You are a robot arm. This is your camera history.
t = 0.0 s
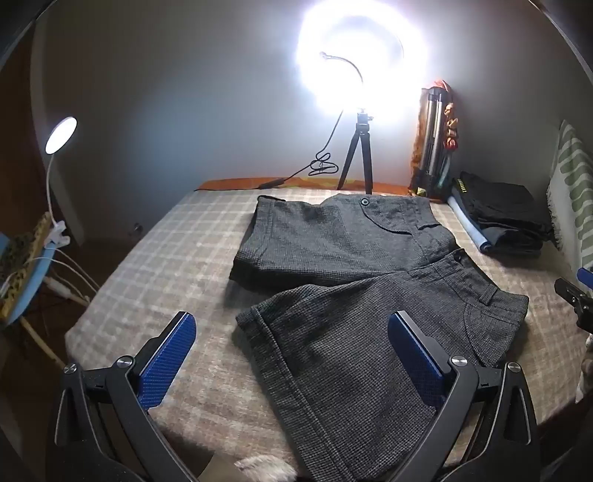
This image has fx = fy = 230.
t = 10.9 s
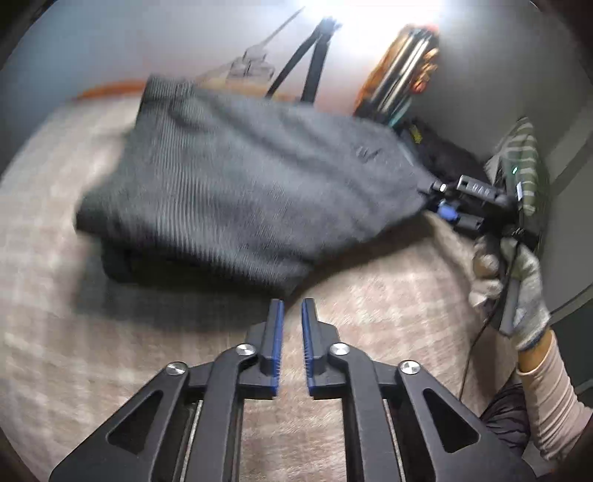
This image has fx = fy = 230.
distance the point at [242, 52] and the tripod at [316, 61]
0.123m
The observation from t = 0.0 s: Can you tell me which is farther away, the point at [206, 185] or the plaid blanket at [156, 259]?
The point at [206, 185]
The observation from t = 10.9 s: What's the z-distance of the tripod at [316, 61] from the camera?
0.266m
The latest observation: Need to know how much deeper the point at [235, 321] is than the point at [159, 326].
0.023m
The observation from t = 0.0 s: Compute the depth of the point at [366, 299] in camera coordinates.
0.248m
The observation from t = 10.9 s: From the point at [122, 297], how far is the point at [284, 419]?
0.134m
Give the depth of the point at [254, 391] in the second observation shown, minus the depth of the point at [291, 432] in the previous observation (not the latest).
-0.090m
